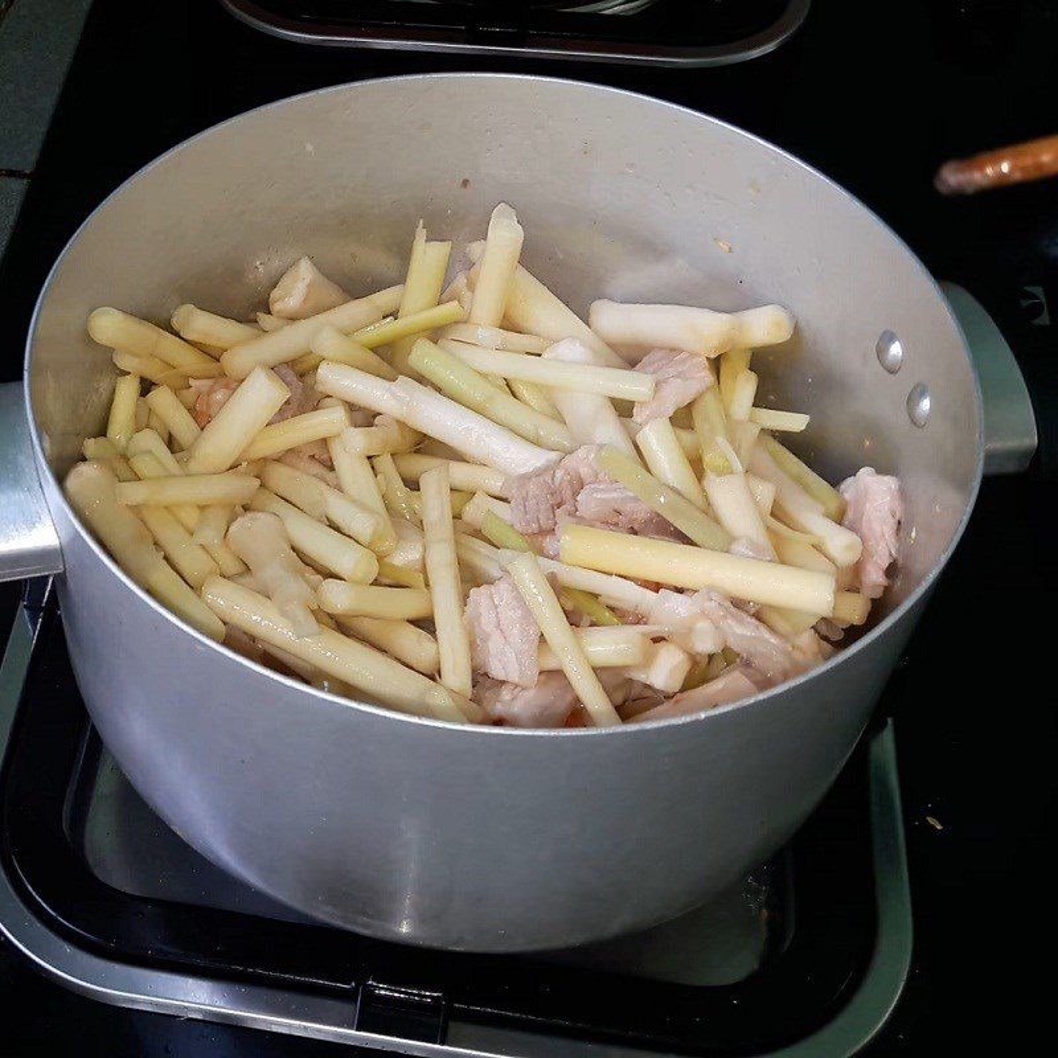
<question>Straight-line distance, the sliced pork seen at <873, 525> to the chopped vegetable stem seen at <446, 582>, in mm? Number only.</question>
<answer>108</answer>
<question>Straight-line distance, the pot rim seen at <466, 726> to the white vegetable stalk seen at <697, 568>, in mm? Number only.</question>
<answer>110</answer>
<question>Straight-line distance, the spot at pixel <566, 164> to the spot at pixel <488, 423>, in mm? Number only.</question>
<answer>74</answer>
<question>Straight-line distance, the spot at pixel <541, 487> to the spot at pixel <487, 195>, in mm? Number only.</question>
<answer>93</answer>
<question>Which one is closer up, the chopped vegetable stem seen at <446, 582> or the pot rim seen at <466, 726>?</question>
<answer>pot rim</answer>
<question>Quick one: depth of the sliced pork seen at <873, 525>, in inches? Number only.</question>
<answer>18.8</answer>
